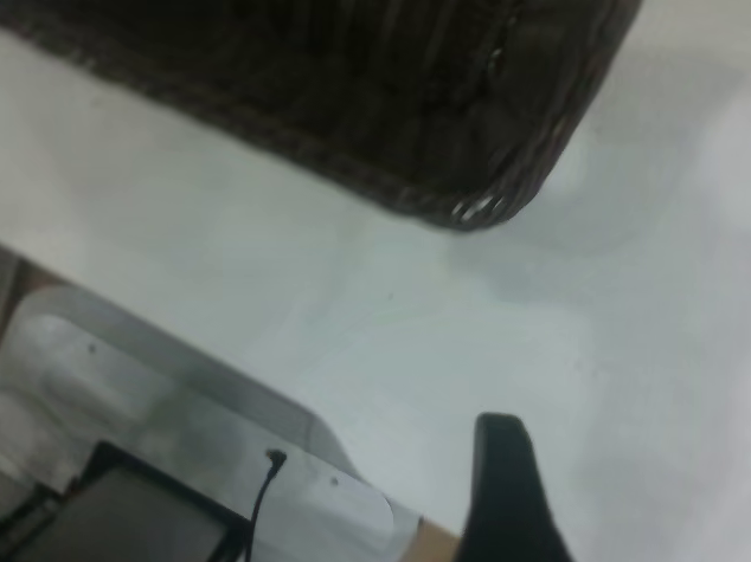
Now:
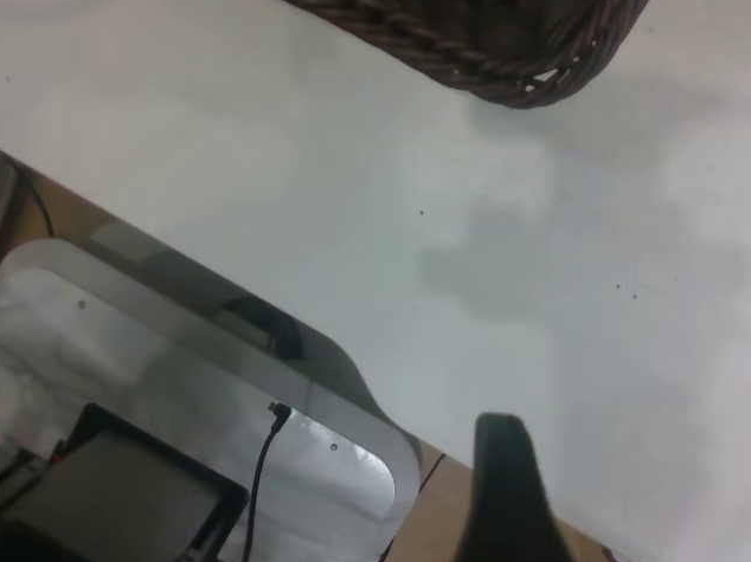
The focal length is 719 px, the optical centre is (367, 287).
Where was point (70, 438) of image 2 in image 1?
[84, 473]
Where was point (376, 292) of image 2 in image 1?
[351, 367]
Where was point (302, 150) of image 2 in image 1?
[280, 238]
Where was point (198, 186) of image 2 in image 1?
[185, 271]
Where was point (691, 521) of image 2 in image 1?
out of view
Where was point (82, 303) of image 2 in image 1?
[92, 347]
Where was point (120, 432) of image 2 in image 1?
[130, 469]
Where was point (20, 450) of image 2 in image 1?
[36, 484]
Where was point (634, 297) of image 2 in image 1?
[591, 371]
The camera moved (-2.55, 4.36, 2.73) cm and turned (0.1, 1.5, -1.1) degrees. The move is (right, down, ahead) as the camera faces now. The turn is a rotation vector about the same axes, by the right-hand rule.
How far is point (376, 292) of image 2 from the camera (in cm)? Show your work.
Same point in image 1: (351, 367)
Lens distortion: small
Without the rotation = (351, 367) rotated by (-0.1, -1.5, 1.1) degrees = (331, 368)
Disparity in y = 368 - 292 = 76 px
Pixels from centre = 368 - 287 = 81 px
Depth = (focal length × move down - pixels from centre × move ahead) / disparity = (719 × 4.36 - 81 × 2.73) / 76 = (3134.84 - 221.13) / 76 = 2913.71 / 76 = 38.3 cm
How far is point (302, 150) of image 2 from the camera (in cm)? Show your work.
Same point in image 1: (280, 238)
Lens distortion: small
Without the rotation = (280, 238) rotated by (-0.1, -1.5, 1.1) degrees = (262, 237)
Disparity in y = 237 - 150 = 87 px
Pixels from centre = 237 - 287 = -50 px
Depth = (focal length × move down - pixels from centre × move ahead) / disparity = (719 × 4.36 - (-50) × 2.73) / 87 = (3134.84 - (-136.5)) / 87 = 3271.34 / 87 = 37.6 cm
